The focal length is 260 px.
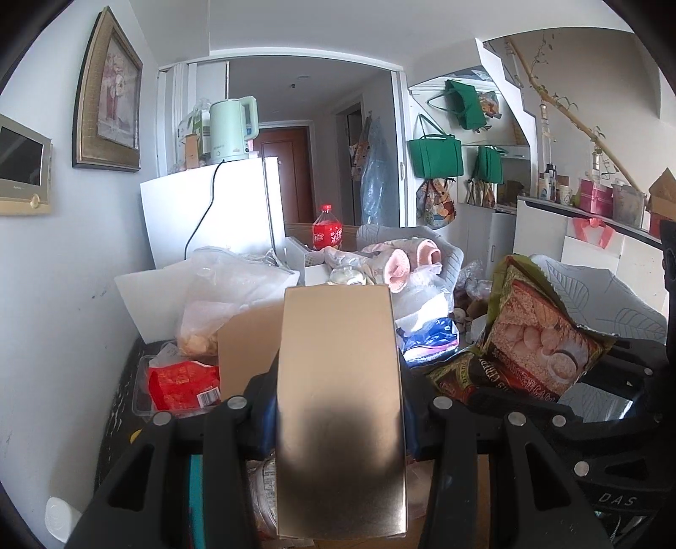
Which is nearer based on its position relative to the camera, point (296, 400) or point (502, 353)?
point (296, 400)

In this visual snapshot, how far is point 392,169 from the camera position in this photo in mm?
1800

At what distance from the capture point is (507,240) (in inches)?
63.57

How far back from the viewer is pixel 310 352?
9.0cm

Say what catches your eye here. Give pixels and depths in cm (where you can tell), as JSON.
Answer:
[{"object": "plain tan carton", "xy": [338, 380], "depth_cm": 8.5}, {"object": "red packet", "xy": [182, 384], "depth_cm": 33.9}, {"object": "snack bag", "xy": [537, 351], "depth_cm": 8.7}, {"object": "red soda bottle", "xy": [328, 232], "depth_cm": 76.3}, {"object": "grey chair", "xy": [600, 296]}, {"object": "white fridge", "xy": [211, 211], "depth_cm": 77.5}]

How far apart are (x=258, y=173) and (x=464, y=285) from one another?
159.7 cm

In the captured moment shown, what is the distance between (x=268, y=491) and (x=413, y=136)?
81.55 inches

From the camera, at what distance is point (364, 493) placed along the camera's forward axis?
0.210 feet

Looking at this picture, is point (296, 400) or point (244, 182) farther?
point (244, 182)

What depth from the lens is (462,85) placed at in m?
1.520

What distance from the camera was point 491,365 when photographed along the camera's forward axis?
4.39 inches

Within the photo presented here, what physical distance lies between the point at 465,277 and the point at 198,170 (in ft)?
5.913

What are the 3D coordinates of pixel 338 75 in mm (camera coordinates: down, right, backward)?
(-1751, 11, -1641)

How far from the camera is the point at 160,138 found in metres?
1.018

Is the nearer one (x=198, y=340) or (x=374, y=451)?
(x=374, y=451)

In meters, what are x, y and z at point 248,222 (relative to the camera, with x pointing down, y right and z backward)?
(-0.221, -0.308, -0.853)

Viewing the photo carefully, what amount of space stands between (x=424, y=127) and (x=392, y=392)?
2.120 metres

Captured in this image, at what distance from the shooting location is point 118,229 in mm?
591
